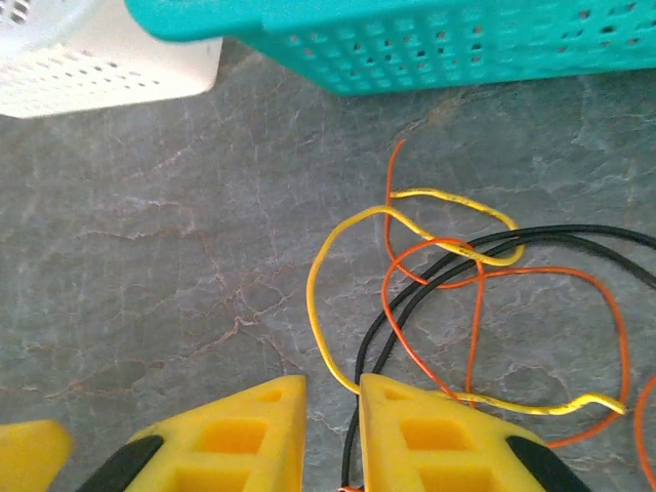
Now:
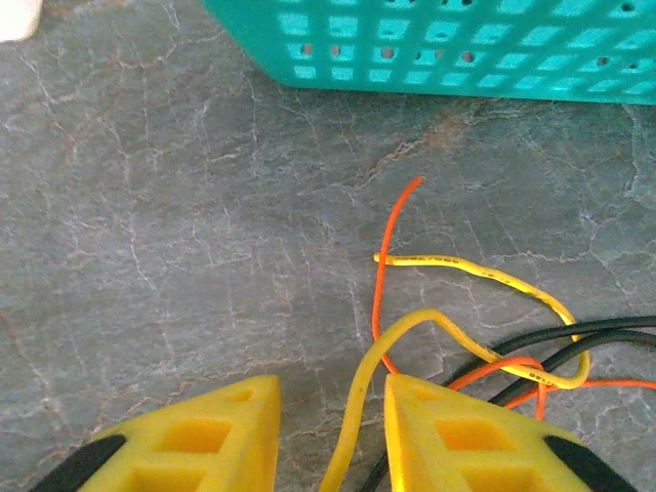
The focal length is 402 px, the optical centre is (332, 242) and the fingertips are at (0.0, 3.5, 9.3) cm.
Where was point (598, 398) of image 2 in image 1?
[534, 282]
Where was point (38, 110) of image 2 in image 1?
[215, 126]
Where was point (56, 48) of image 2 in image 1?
[224, 92]
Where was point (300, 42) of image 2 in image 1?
[322, 66]
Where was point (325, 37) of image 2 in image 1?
[327, 59]
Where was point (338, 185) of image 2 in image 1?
[370, 152]
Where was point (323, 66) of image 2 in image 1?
[348, 82]
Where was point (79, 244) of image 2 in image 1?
[232, 195]
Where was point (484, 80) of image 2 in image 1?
[448, 75]
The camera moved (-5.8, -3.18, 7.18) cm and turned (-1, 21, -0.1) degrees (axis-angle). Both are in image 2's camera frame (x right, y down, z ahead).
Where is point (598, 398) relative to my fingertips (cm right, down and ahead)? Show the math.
In image 1: (534, 282)
Lens distortion: small
Corrected for the turn = (534, 282) rotated by (1, -21, 0.1) degrees = (372, 271)
Shift in x = 372 - 598 = -226 px
Pixels from centre = 372 - 332 = 40 px
Depth = (focal length * move right - pixels from centre * move ahead) / shift = (402 * (-5.8) - 40 * 7.18) / (-226) = (-2331.6 - 287.2) / (-226) = -2618.8 / (-226) = 11.6 cm
Right of the camera = (x - centre x) * depth / focal length = (598 - 332) * 11.6 / 402 = 7.7 cm
Down from the camera = (y - centre y) * depth / focal length = (398 - 242) * 11.6 / 402 = 4.5 cm
From the fingertips = (right, down, depth) - fingertips = (7.7, 4.5, 11.6) - (0.0, 3.5, 9.3) = (7.7, 1.0, 2.3) cm
Between the fingers? no
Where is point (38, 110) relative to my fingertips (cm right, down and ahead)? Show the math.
In image 1: (215, 126)
Lens distortion: small
Corrected for the turn = (215, 126) rotated by (1, -21, 0.1) degrees = (25, 93)
Shift in y = 93 - 110 = -17 px
Pixels from centre = 93 - 242 = -149 px
Depth = (focal length * move down - pixels from centre * move ahead) / shift = (402 * (-3.18) - (-149) * 7.18) / (-17) = (-1278.36 - (-1069.82)) / (-17) = -208.54 / (-17) = 12.3 cm
Right of the camera = (x - centre x) * depth / focal length = (38 - 332) * 12.3 / 402 = -9.0 cm
Down from the camera = (y - centre y) * depth / focal length = (110 - 242) * 12.3 / 402 = -4.0 cm
From the fingertips = (right, down, depth) - fingertips = (-9.0, -4.0, 12.3) - (0.0, 3.5, 9.3) = (-9.0, -7.5, 3.0) cm
Between the fingers? no
